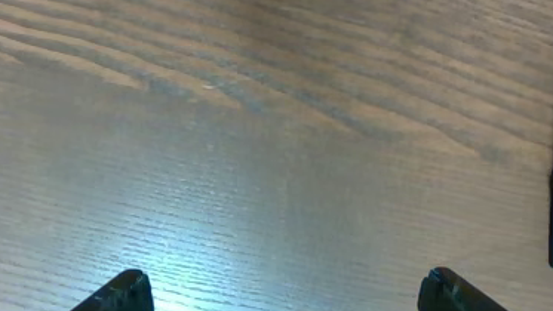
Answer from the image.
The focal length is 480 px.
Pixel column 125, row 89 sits 0.30 m from the camera.
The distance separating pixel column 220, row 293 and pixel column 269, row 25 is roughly 0.17 m.
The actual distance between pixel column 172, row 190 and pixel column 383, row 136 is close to 0.14 m.
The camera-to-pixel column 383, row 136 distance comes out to 0.31 m.
